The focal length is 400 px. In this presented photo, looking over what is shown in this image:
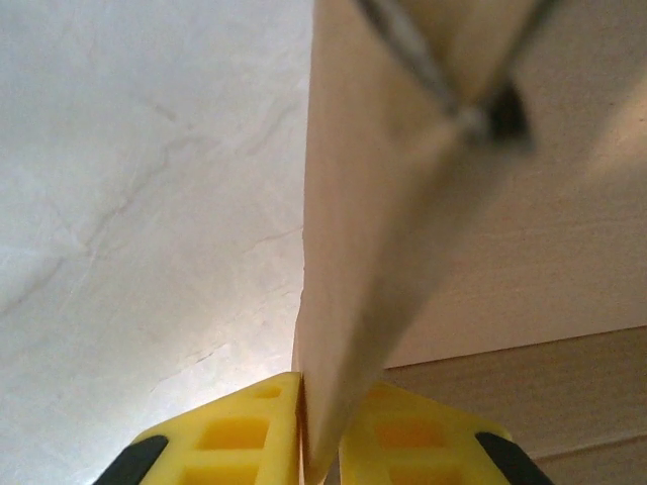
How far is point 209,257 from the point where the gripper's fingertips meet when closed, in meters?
0.115

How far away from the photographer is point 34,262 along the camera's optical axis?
0.499 feet

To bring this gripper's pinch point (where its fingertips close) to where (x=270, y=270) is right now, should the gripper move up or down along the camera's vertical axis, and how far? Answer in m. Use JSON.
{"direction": "up", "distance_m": 0.021}

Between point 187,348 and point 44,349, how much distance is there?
5.7cm

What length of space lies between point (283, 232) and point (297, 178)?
0.031 m

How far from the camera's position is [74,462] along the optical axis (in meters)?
0.165

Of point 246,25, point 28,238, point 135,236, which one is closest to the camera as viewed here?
point 28,238

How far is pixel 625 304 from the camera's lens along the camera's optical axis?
6.70 inches

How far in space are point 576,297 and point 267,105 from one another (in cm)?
16.9

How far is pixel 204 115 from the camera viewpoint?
184 millimetres

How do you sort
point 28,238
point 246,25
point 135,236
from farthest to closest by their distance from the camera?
point 246,25 > point 135,236 > point 28,238

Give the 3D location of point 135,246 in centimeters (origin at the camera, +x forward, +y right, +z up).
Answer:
(17.2, -7.9, -0.1)

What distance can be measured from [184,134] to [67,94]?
47mm

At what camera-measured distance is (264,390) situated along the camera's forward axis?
8.0cm

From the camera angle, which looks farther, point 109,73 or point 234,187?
point 234,187

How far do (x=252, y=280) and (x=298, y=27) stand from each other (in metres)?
0.135

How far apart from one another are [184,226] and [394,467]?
0.151 metres

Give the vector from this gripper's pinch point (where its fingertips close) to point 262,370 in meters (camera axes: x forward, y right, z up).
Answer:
(0.119, -0.030, -0.032)

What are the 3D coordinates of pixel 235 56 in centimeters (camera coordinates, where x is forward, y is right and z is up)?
(19.0, -4.0, 9.0)

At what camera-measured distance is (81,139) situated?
6.21 inches

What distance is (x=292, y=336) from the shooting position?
0.720 feet

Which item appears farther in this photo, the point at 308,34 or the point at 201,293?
the point at 308,34

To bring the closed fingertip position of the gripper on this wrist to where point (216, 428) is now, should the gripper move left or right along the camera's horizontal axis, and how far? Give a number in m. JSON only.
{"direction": "left", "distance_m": 0.018}

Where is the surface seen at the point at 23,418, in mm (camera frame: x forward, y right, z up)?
(154, -115, -68)

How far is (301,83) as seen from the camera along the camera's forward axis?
21.2cm

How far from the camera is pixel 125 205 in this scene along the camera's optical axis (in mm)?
169
